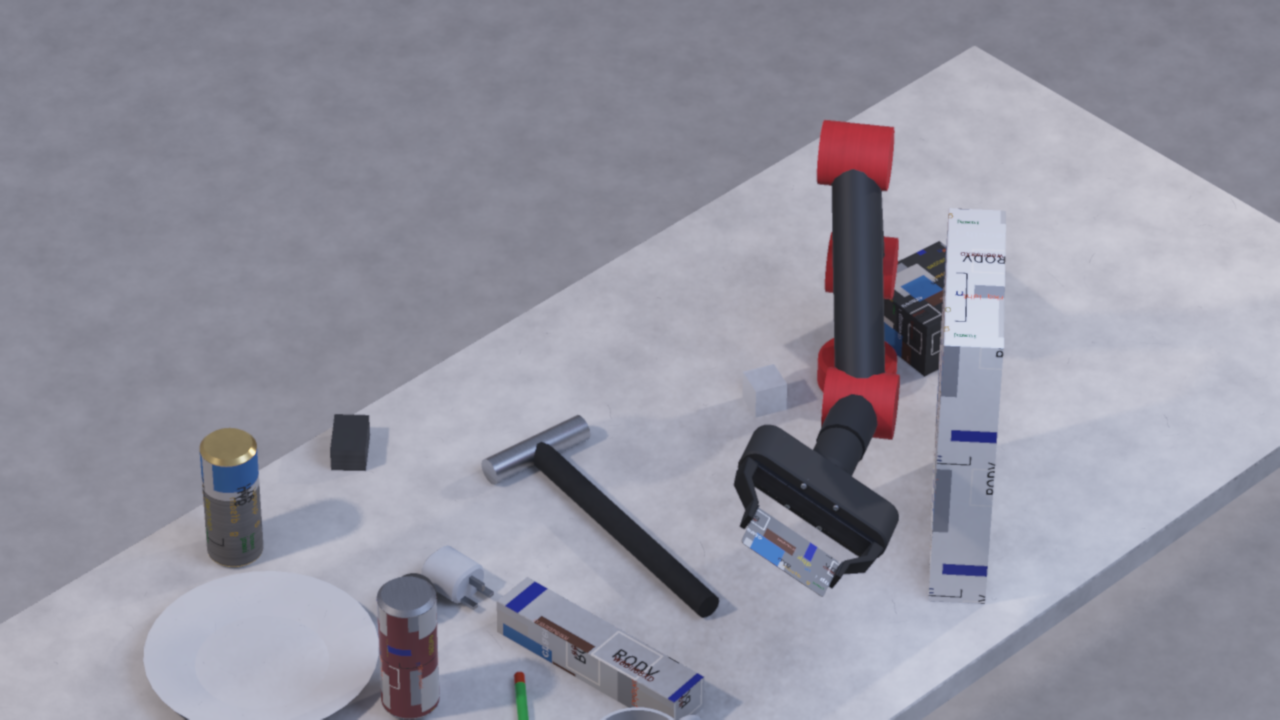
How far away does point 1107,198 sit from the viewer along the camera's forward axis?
4.688 metres

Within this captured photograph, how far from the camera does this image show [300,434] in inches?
226.08

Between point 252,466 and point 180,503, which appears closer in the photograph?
point 252,466

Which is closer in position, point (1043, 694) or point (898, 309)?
point (898, 309)

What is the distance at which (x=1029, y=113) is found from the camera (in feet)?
15.745

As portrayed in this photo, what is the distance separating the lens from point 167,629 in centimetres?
416.3

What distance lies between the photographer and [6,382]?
5818mm

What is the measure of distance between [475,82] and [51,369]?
0.817 meters

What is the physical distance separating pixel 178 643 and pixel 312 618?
4.97 inches

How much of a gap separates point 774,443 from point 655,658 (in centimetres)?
25.8

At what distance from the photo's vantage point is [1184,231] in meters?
4.646

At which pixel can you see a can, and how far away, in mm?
[231,497], 4189 mm

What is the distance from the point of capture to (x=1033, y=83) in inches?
190.55

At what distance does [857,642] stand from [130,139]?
7.533 ft

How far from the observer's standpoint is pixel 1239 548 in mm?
5586

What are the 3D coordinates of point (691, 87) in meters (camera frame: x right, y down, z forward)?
(0.072, -0.379, 6.311)

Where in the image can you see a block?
[350,442]

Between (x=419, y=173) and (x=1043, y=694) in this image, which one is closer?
(x=1043, y=694)

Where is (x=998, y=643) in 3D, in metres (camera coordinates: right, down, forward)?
(0.330, 0.261, 4.177)
